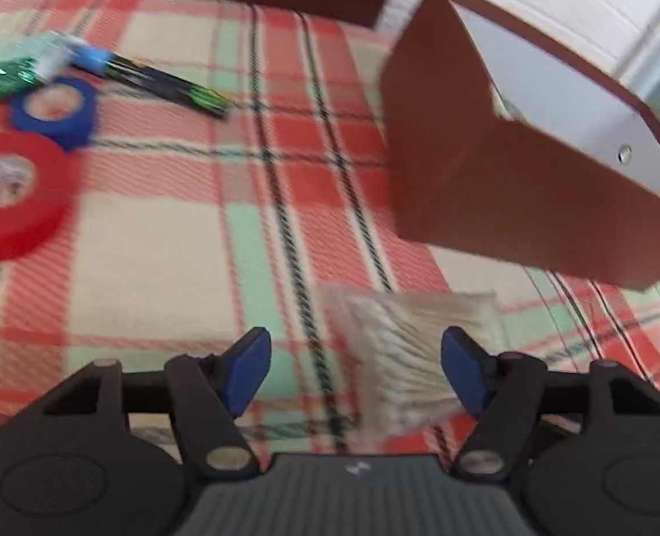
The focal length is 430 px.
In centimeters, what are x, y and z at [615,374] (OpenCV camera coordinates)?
(6.4, 2.6, 8.0)

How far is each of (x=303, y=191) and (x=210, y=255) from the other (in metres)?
0.08

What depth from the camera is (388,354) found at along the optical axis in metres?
0.20

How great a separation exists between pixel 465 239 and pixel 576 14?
0.53 meters

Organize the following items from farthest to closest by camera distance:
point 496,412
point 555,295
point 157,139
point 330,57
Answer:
1. point 330,57
2. point 555,295
3. point 157,139
4. point 496,412

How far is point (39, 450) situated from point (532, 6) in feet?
2.21

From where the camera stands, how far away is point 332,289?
8.87 inches

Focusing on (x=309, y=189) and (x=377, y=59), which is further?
(x=377, y=59)

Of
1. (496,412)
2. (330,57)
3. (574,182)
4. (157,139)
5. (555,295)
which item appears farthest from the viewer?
(330,57)

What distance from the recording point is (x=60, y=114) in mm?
202

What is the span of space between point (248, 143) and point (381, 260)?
0.11 metres

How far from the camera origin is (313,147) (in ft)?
0.93

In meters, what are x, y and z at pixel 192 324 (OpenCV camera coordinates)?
(-0.062, 0.026, 0.187)

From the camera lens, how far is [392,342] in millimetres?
206

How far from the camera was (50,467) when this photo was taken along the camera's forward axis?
2.10 inches

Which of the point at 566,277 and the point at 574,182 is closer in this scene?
the point at 574,182

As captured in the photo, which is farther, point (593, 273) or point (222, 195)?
point (593, 273)

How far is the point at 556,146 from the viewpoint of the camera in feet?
0.62

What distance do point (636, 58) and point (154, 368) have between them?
853 mm

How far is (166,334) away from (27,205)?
93 millimetres

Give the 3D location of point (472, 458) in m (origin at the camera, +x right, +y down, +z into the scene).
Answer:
(0.022, 0.031, 0.061)

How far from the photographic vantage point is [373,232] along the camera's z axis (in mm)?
260

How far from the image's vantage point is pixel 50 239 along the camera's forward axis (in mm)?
180
